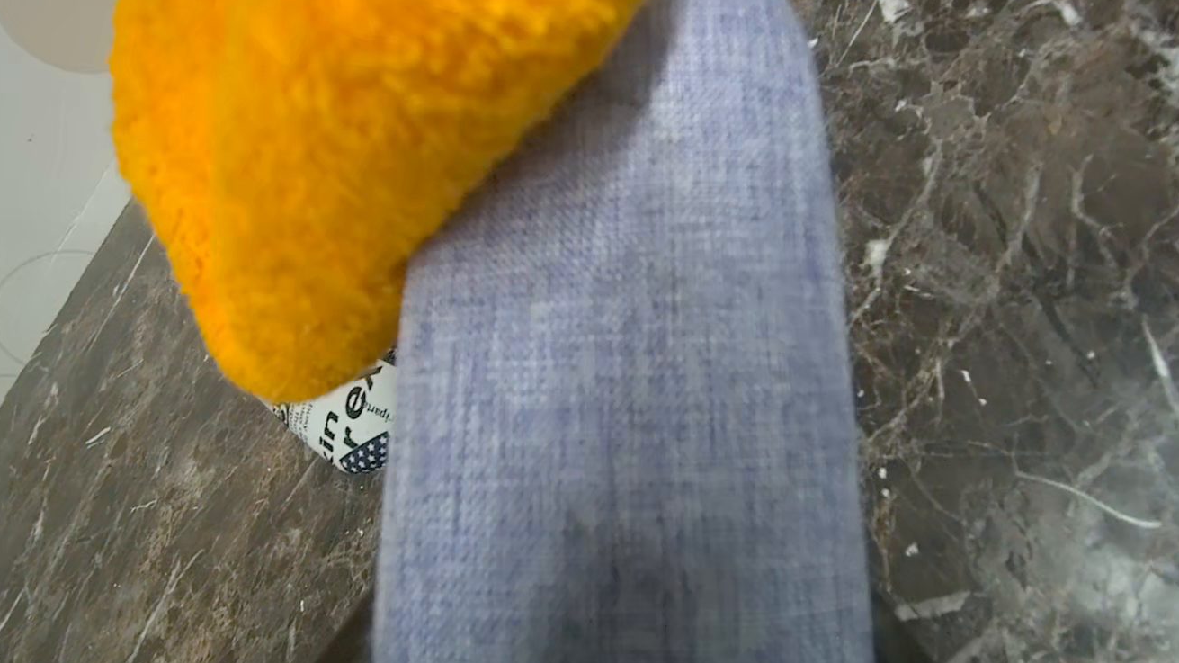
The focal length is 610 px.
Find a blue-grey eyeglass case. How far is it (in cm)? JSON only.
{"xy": [624, 374], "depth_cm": 7.2}
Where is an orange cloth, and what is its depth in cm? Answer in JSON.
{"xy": [372, 94], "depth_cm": 6.2}
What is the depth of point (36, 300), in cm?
52.7
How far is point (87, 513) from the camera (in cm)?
35.7
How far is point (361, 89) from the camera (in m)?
0.062
